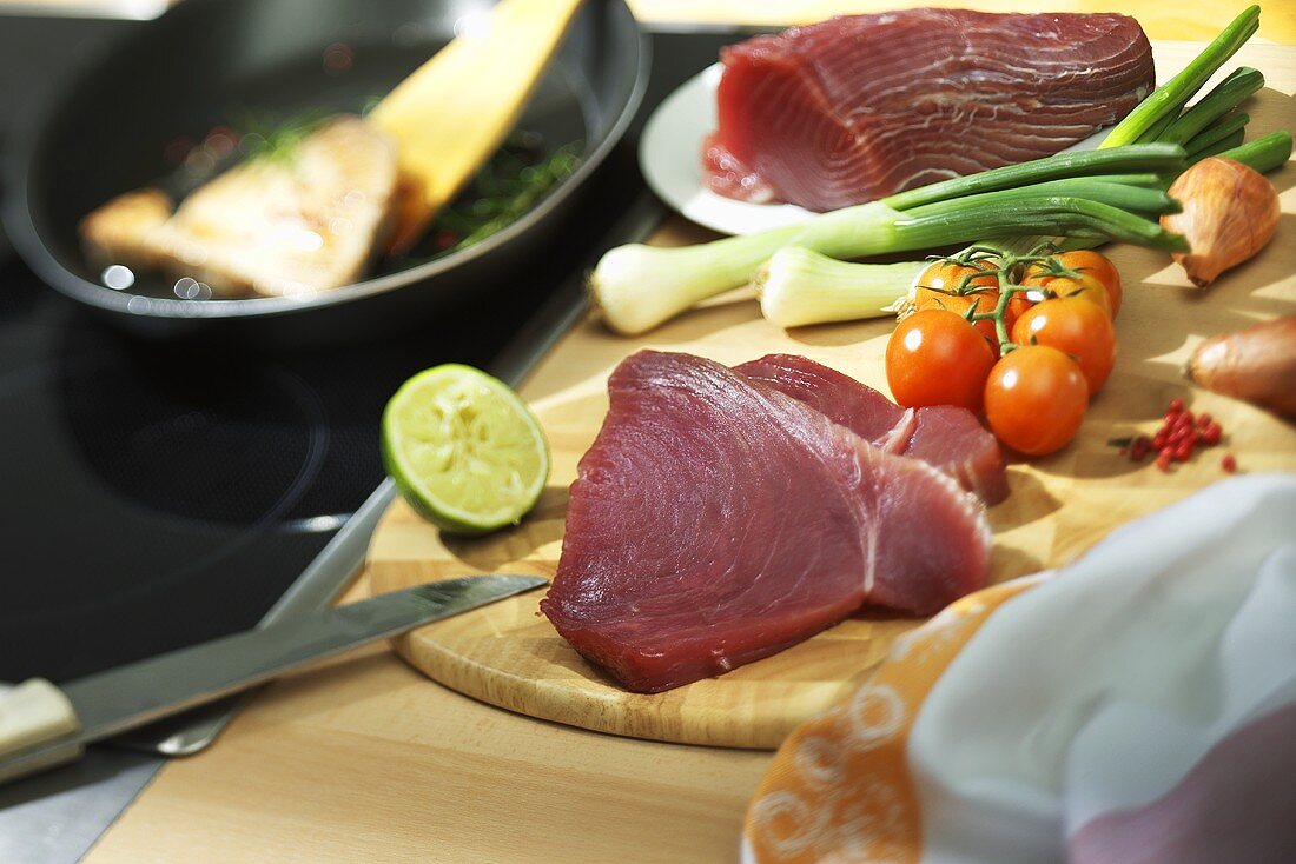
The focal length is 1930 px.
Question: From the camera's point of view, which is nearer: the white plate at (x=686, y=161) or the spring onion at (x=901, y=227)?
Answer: The spring onion.

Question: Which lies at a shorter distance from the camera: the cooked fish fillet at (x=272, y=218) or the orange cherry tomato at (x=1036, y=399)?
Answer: The orange cherry tomato.

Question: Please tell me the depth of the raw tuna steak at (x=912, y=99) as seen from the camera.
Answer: 67.6 cm.

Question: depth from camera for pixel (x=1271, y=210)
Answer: 49.6 cm.

